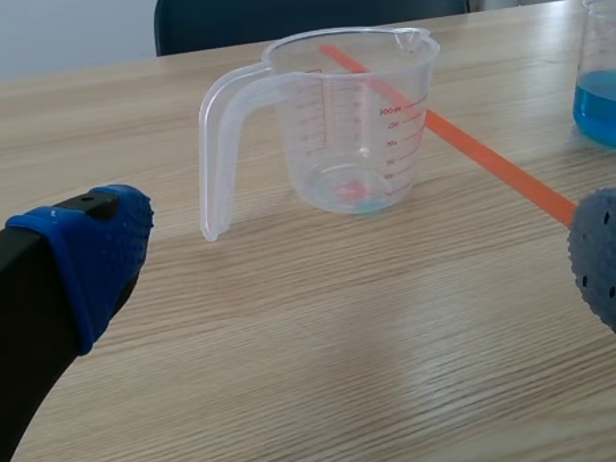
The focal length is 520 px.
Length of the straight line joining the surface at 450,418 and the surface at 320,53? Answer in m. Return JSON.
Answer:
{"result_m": 0.205}
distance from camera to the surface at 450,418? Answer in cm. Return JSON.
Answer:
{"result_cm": 18.5}
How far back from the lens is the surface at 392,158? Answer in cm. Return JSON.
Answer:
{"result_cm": 28.0}
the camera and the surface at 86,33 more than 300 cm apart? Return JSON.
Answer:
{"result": false}
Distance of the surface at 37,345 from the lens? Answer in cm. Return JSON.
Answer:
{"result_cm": 8.1}
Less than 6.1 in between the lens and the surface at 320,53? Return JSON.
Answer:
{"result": false}
